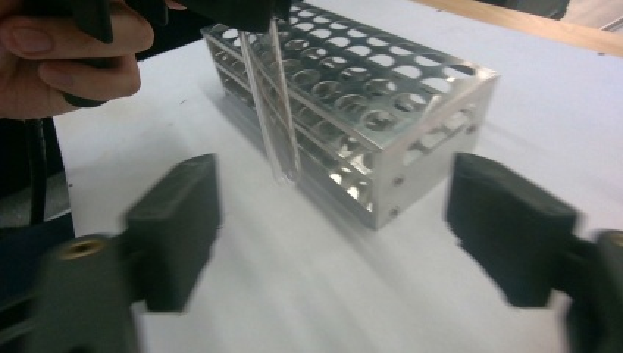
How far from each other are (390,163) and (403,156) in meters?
0.010

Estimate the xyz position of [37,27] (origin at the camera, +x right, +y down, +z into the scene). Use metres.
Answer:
(-0.123, -0.067, 0.143)

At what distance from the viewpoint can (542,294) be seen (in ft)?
0.233

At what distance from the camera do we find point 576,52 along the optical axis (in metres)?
0.330

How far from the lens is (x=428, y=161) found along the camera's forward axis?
0.663ft

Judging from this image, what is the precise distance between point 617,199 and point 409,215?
13.5cm

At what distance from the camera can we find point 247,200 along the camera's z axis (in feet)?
0.809

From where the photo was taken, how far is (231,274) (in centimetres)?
20.5

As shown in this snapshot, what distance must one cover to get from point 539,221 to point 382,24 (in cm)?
43.0

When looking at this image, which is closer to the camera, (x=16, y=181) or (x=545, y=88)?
(x=545, y=88)

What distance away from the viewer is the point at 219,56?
30.7cm

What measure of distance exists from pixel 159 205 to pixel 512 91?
329mm

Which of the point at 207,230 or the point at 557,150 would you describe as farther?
the point at 557,150

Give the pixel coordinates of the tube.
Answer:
[275, 103]

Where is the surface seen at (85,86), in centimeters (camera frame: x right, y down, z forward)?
(-11.8, -4.7, 16.7)

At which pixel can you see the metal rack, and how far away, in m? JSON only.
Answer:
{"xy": [382, 111], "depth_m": 0.183}

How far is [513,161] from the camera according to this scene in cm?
24.1

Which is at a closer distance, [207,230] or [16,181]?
[207,230]

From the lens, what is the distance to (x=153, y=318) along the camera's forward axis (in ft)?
0.627
